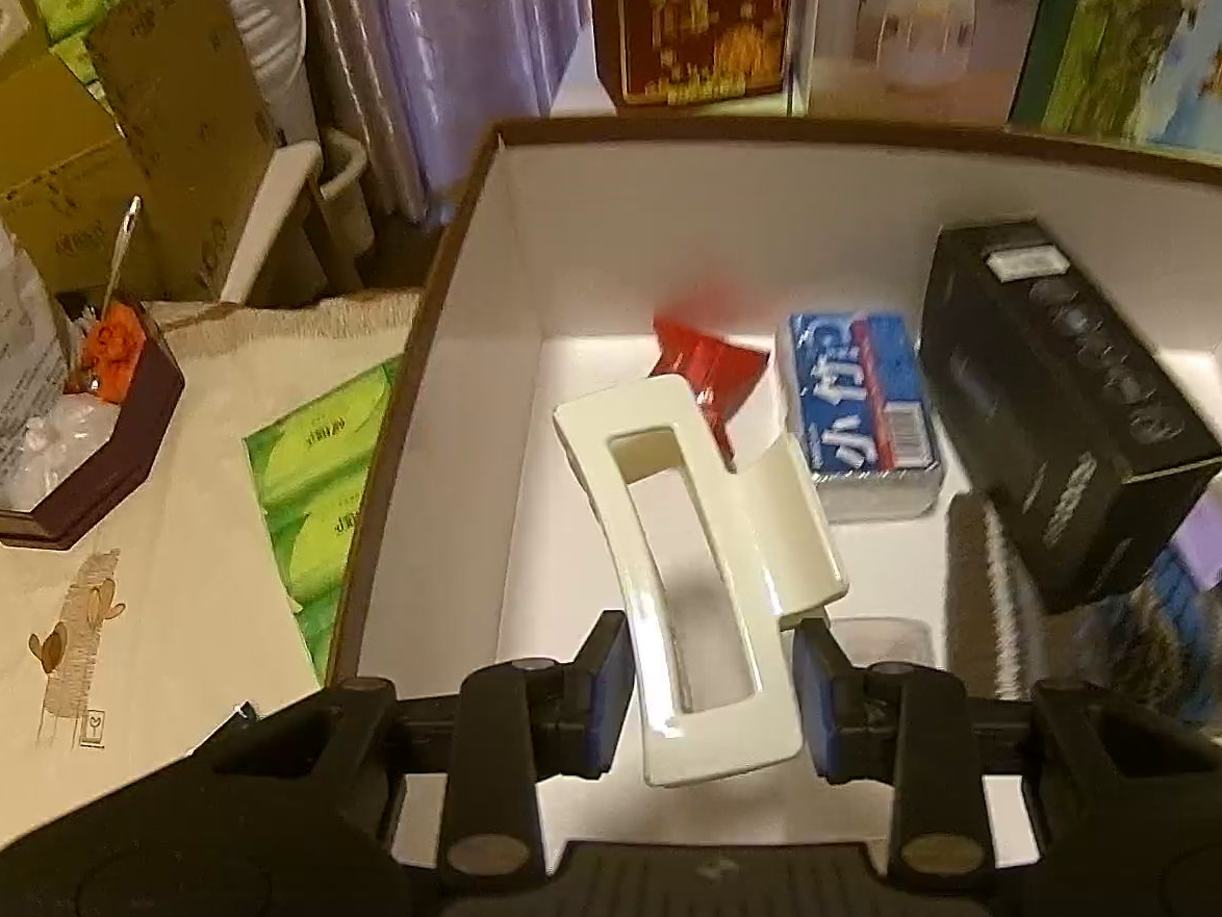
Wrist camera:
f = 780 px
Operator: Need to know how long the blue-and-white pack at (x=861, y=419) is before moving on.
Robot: I'd put the blue-and-white pack at (x=861, y=419) at 8.5 cm.
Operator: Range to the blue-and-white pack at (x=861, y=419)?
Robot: It's roughly 28.4 cm from the lens.
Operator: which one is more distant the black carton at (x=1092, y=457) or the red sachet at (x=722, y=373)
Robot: The red sachet lies farther out.
